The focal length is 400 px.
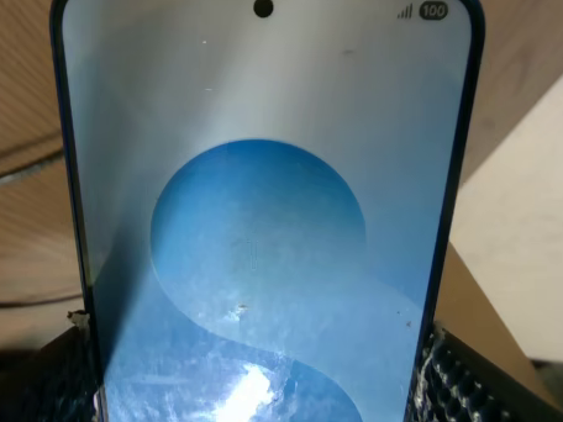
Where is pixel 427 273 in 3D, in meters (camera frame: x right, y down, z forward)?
(0.030, 0.013, 0.083)

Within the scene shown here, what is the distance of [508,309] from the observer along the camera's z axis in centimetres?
84.0

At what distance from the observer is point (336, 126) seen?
7.3 centimetres

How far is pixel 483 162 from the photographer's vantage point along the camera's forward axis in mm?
677

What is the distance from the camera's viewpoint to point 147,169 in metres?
0.075

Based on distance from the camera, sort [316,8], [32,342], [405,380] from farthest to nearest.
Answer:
[32,342]
[405,380]
[316,8]

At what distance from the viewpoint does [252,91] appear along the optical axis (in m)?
0.071

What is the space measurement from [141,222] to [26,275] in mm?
299

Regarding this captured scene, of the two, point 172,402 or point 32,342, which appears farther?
point 32,342

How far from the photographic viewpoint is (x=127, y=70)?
7.0cm

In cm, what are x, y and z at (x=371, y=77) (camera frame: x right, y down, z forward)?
(1.6, -2.3, 7.0)

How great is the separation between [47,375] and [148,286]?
0.085ft

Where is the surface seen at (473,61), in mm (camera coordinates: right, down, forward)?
(33, -26, 71)

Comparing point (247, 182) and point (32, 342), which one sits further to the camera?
point (32, 342)

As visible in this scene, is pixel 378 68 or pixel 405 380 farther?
pixel 405 380

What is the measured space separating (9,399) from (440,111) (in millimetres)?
90

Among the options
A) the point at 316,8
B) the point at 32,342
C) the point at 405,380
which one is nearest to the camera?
the point at 316,8

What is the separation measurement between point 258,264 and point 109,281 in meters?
0.032

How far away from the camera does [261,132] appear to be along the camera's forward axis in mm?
73

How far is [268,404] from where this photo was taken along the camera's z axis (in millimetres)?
92

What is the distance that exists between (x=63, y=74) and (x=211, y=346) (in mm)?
62

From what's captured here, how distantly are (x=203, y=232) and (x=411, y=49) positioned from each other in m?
0.050

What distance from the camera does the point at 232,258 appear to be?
0.265 ft
